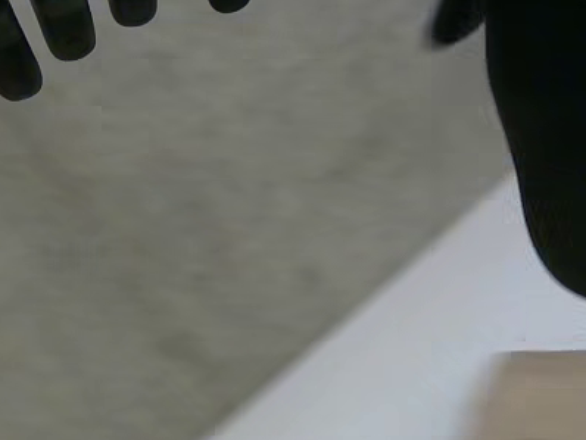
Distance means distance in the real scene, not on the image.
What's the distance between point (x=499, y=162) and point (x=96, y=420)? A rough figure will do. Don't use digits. Six hundred seventy-nine millimetres
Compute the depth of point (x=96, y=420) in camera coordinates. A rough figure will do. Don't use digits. Five hundred ninety-seven millimetres
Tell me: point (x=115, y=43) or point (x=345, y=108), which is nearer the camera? Point (x=115, y=43)
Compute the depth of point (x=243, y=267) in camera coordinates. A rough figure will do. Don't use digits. Six hundred ninety-seven millimetres
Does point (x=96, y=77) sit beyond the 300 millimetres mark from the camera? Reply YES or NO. YES
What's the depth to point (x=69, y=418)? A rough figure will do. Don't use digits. Five hundred eighty-six millimetres
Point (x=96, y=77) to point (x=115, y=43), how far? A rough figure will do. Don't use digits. Forty-nine millimetres
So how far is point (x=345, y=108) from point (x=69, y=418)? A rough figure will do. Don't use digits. Five hundred sixteen millimetres
